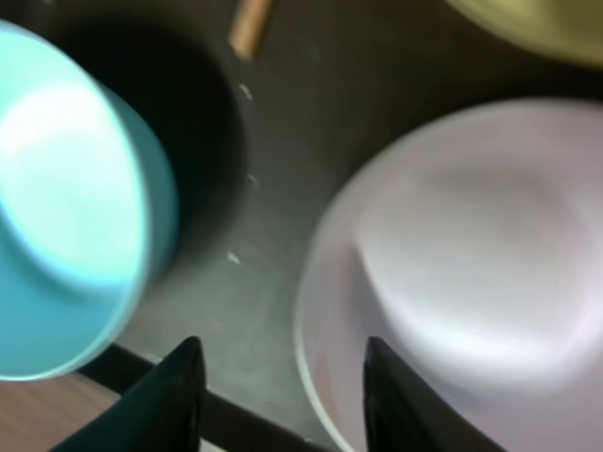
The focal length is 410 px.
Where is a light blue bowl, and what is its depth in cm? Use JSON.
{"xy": [29, 207], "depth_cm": 18.4}
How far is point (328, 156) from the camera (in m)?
0.158
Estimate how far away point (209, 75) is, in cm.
16.2
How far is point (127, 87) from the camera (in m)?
0.169
